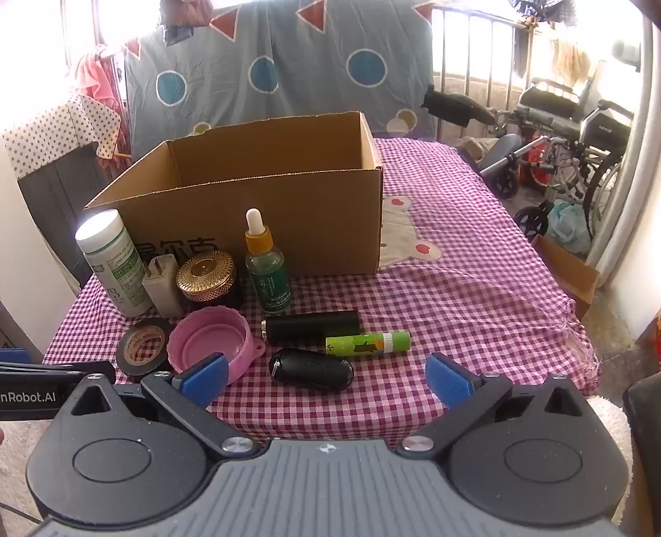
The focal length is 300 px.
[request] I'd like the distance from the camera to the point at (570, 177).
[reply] The camera is 872mm from the point at (570, 177).
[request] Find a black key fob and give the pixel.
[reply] (312, 370)
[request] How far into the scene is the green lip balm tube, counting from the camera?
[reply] About 222mm from the camera.
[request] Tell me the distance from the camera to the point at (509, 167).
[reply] About 883mm from the camera.
